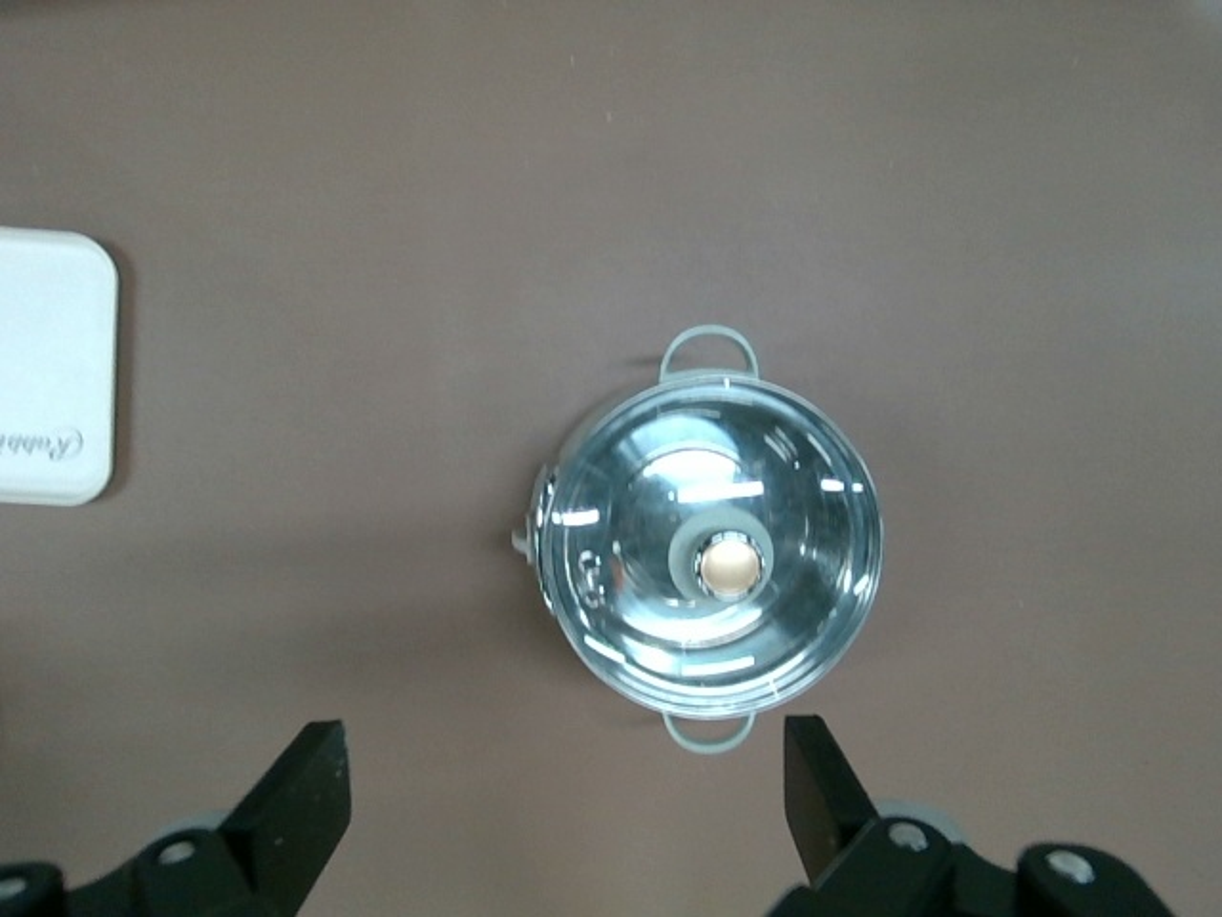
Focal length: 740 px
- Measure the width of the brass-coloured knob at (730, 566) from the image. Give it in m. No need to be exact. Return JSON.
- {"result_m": 0.04}
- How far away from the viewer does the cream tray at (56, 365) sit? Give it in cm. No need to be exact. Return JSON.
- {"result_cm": 60}
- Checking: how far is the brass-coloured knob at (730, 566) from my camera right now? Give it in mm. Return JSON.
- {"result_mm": 462}
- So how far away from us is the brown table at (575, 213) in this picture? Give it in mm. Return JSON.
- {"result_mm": 620}
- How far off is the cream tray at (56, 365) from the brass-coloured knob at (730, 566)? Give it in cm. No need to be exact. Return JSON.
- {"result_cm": 57}
